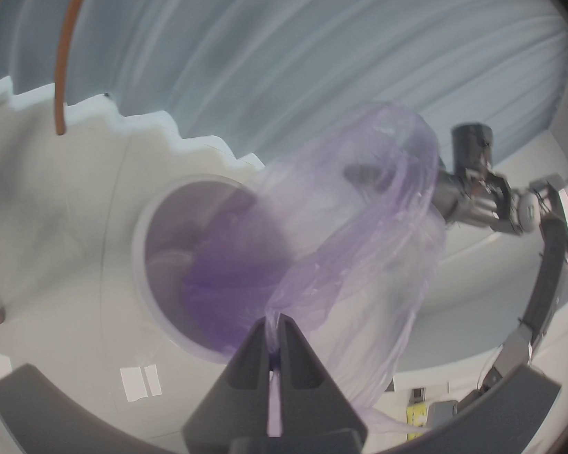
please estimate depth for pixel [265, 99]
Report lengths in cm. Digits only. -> 49.4
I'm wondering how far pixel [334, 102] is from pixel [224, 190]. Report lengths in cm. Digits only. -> 56.2
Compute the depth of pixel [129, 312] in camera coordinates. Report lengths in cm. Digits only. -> 24.0
